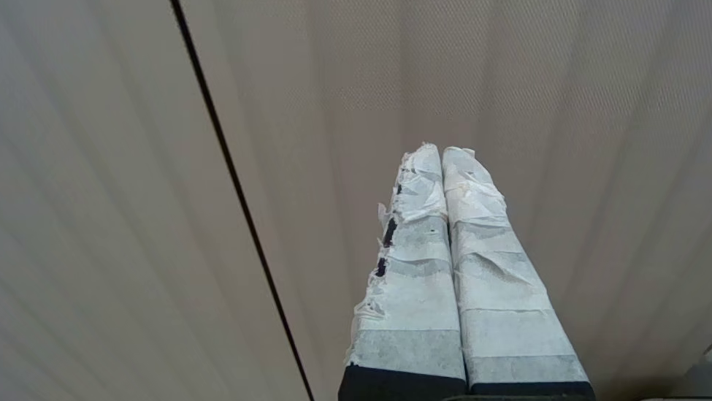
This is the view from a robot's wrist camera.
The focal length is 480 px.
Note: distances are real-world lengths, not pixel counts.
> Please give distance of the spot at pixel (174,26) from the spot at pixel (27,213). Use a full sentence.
The distance from the spot at pixel (174,26) to the spot at pixel (27,213) is 19.6 cm.
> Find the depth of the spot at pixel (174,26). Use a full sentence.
The spot at pixel (174,26) has a depth from the camera of 23.5 cm.
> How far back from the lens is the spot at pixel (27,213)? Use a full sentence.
The distance between the camera and the spot at pixel (27,213) comes out to 34.3 cm.
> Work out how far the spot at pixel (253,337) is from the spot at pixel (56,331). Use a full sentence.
The spot at pixel (253,337) and the spot at pixel (56,331) are 17.6 cm apart.
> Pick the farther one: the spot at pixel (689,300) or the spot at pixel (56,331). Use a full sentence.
Measured from the camera, the farther of the spot at pixel (689,300) and the spot at pixel (56,331) is the spot at pixel (56,331).
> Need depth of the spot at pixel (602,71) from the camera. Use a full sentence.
The spot at pixel (602,71) is at a depth of 23.6 cm.
